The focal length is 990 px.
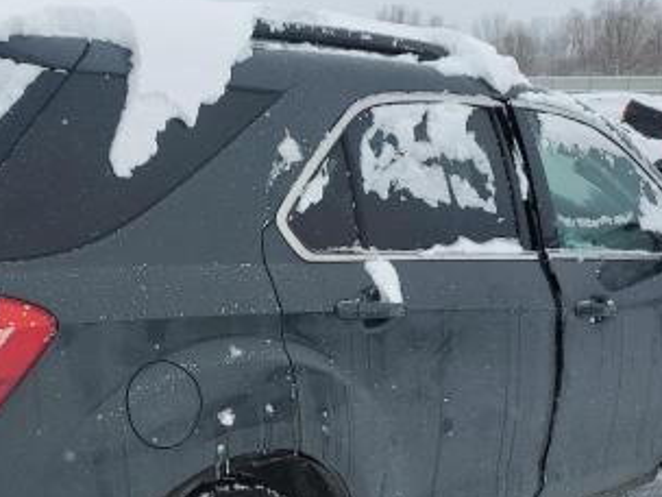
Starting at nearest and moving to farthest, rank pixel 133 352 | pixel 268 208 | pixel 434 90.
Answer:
1. pixel 133 352
2. pixel 268 208
3. pixel 434 90

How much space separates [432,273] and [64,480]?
121 centimetres

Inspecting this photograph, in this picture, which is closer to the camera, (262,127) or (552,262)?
(262,127)

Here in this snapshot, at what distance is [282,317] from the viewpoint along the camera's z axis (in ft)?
7.63

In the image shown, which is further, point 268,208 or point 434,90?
point 434,90

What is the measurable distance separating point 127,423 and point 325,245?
2.40 feet

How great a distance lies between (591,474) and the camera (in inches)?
136

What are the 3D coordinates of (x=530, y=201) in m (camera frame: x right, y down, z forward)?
(0.60, -0.14, 3.19)

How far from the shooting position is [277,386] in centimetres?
230

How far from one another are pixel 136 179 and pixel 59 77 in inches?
10.6

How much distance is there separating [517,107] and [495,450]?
1.06 m

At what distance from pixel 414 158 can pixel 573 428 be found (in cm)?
108

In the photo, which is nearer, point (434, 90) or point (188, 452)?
point (188, 452)

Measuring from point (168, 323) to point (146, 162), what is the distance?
0.37 metres

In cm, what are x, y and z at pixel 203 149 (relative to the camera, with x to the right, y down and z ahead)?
(-29, -23, 230)

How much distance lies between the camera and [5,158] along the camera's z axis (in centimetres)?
198

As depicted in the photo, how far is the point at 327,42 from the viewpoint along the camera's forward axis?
2764 mm

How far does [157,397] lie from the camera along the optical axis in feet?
6.77

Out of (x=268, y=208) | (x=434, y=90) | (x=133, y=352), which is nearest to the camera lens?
(x=133, y=352)

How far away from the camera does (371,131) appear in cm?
269

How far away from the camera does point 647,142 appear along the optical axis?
448 centimetres

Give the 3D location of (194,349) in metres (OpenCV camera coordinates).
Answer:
(-0.30, 0.22, 2.14)

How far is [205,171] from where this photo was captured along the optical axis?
7.52 feet
